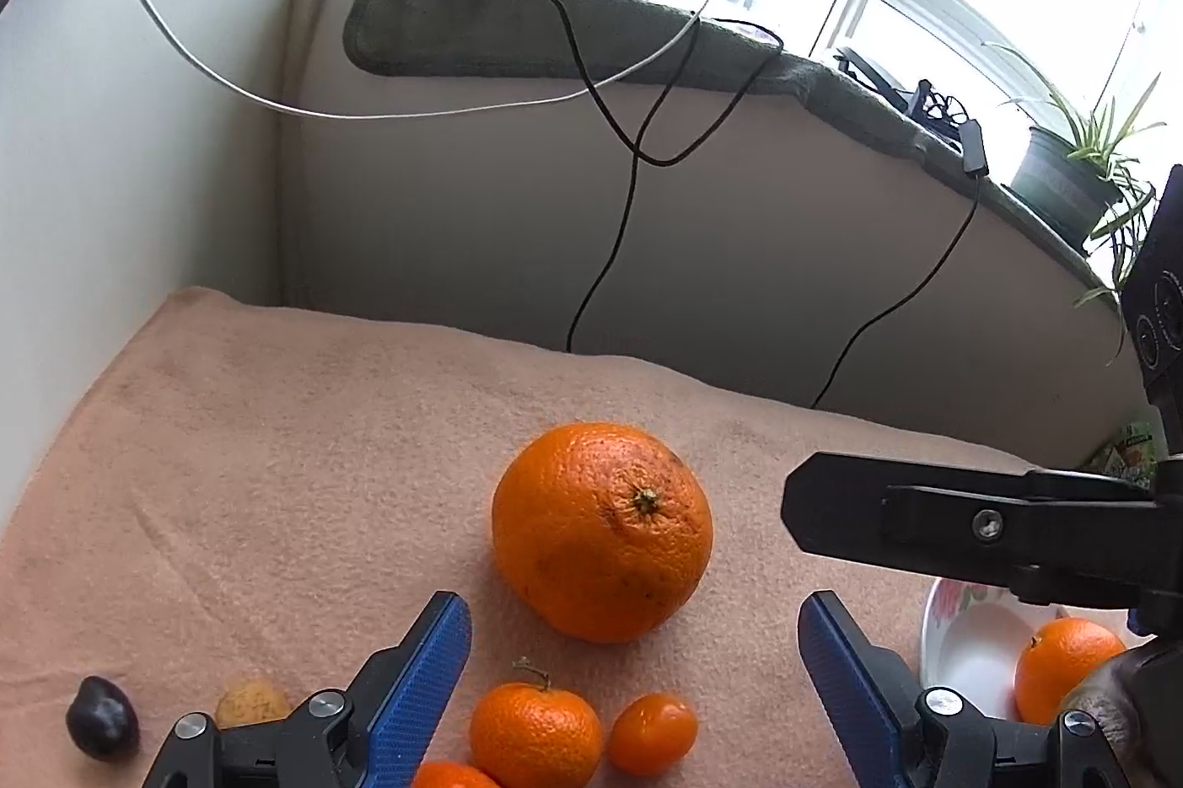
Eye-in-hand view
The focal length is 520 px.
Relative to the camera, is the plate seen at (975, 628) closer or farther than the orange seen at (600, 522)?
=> farther
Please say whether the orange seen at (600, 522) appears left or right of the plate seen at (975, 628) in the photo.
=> left
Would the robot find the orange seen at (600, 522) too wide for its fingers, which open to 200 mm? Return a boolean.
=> False
